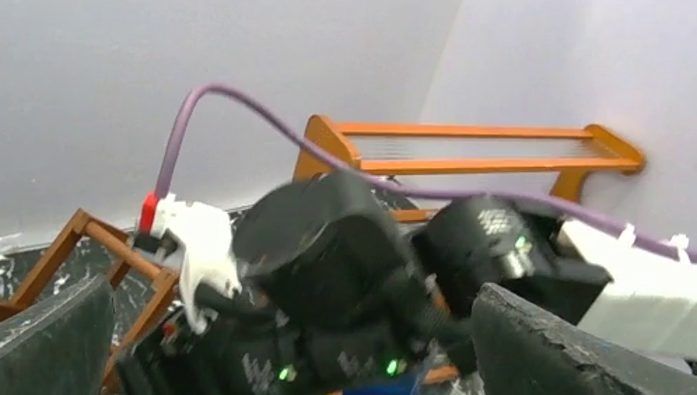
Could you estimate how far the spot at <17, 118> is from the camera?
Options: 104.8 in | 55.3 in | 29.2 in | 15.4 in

29.2 in

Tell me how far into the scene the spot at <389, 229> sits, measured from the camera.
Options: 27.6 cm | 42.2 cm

27.6 cm

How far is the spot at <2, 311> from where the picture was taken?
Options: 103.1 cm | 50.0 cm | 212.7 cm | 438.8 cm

50.0 cm

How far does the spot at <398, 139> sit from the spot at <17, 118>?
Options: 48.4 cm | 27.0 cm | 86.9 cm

48.4 cm

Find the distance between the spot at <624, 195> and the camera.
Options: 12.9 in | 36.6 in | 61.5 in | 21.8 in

36.6 in

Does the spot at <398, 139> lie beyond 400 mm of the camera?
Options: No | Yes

Yes

